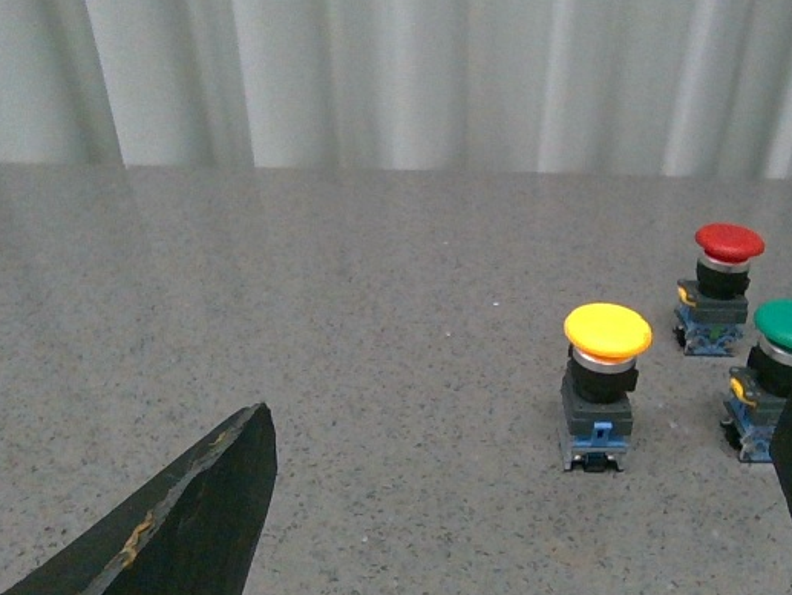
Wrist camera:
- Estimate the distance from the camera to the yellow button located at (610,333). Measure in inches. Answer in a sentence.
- From where the picture was taken, the yellow button located at (610,333) is about 10.5 in away.
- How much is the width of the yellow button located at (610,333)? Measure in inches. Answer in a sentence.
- The estimated width of the yellow button located at (610,333) is 1.5 in.
